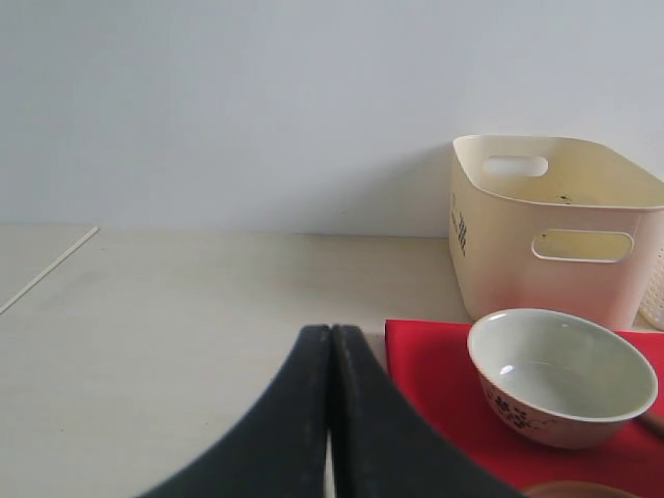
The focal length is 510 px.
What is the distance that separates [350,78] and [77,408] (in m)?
0.45

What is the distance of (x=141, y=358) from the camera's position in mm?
467

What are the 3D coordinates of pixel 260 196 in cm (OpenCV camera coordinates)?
(-9.4, -4.0, 69.3)

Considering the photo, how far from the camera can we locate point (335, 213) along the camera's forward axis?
27.51 inches

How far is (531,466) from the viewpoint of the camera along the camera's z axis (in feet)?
1.14

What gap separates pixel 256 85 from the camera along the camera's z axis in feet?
2.08

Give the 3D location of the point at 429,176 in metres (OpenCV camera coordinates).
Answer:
(0.129, -0.064, 0.668)

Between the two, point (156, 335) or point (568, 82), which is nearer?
point (156, 335)

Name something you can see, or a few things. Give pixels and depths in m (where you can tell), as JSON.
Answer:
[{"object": "bare table", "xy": [188, 312], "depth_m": 0.531}, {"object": "cloth", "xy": [436, 375], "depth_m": 0.430}, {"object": "bowl", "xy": [560, 377], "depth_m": 0.418}, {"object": "bin", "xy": [560, 233]}]

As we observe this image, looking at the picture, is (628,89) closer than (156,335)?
No

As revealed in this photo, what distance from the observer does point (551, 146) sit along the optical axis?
643mm

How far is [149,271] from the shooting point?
0.61 m

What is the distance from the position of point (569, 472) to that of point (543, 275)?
179 millimetres

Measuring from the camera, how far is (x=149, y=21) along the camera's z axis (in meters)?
0.61

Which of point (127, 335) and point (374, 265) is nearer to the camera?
point (127, 335)

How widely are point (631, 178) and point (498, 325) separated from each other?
0.25 meters

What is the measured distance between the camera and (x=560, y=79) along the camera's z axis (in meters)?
0.61

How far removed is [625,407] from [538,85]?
39.1 cm
